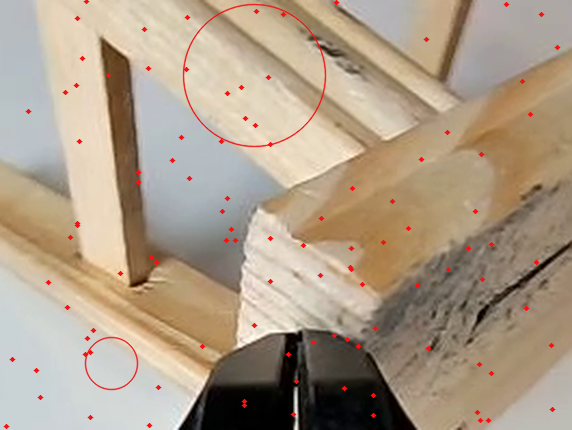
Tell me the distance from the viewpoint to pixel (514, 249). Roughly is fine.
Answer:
Around 5 inches.
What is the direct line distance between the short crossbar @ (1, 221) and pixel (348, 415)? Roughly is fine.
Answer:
9 inches
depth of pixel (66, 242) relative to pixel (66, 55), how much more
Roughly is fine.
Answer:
3 inches more distance.
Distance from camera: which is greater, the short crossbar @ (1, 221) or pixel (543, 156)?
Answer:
The short crossbar @ (1, 221) is the more distant one.
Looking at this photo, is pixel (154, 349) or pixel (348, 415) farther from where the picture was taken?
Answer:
Pixel (154, 349), it's more distant.
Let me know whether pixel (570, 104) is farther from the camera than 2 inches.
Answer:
yes
